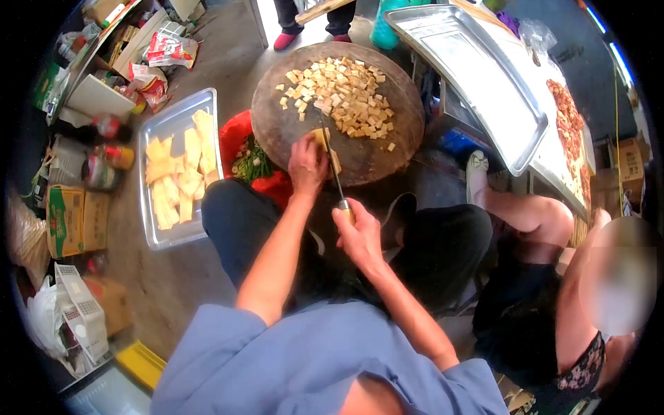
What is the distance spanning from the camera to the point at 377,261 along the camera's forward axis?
1.122ft

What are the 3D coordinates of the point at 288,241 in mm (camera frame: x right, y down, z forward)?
(-80, 62, 382)

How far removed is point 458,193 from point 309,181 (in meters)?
0.73

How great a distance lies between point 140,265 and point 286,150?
993 millimetres

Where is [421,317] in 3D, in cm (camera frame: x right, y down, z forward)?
(15.2, 18.7, 30.8)

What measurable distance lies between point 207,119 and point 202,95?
10.9cm

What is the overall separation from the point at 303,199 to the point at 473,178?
0.64 m

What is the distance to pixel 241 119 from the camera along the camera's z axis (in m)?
0.57

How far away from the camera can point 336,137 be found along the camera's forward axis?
51.8 cm

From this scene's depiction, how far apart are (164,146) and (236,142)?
0.25m

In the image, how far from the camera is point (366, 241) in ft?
1.14

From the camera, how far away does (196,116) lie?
0.51 meters

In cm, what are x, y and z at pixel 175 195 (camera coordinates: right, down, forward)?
(-43.6, -3.8, 48.2)

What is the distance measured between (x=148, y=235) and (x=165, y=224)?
0.280ft

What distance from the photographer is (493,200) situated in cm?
60.6

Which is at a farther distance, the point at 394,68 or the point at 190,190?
the point at 394,68

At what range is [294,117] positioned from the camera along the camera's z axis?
495mm

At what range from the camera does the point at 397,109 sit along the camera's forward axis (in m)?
0.53

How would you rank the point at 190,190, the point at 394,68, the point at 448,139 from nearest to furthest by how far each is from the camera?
the point at 190,190
the point at 394,68
the point at 448,139

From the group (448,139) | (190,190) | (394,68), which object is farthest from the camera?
(448,139)

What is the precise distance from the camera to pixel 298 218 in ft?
1.35

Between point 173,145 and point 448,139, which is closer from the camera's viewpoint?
point 173,145
